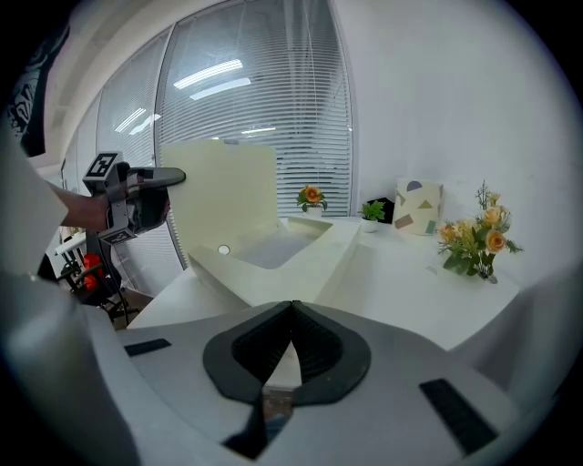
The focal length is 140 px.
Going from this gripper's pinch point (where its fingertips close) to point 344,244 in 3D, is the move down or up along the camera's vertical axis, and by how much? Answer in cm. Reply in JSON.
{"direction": "up", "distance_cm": 3.1}

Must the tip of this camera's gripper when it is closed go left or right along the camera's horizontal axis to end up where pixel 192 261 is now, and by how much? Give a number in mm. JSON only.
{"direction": "left", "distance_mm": 169}

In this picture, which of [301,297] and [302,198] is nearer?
[301,297]

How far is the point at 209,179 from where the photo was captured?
249 mm

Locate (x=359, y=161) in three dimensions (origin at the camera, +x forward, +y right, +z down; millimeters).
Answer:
(536, 291, -309)

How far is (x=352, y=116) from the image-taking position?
47.7cm

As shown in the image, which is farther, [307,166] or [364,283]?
[307,166]

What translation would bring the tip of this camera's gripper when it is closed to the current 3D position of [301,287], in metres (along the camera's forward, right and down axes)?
(0.034, 0.015, 0.006)

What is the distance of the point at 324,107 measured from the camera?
19.29 inches

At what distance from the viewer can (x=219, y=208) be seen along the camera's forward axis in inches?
11.07

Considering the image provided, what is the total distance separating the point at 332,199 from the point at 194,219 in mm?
551

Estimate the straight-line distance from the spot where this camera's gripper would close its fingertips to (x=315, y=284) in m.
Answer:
0.049

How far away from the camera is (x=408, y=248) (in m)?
0.300

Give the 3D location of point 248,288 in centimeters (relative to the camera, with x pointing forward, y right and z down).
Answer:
(13.9, -4.9, 6.2)

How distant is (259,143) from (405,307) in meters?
0.722

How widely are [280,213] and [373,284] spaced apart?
1.741 ft

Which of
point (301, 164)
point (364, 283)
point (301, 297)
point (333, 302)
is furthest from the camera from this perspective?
point (301, 164)

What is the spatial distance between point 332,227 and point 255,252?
0.189 meters

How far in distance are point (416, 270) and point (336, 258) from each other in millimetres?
197

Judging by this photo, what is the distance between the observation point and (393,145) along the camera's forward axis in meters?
0.481

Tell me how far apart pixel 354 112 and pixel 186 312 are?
0.831 m

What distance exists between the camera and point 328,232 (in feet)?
0.910

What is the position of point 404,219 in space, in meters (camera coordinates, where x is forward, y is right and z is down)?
(0.403, 0.389, -0.041)

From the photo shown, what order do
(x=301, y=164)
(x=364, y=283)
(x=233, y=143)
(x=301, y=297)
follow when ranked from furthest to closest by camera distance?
(x=301, y=164), (x=233, y=143), (x=364, y=283), (x=301, y=297)

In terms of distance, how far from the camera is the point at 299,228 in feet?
1.319

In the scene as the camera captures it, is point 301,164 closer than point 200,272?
No

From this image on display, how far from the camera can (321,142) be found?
547 millimetres
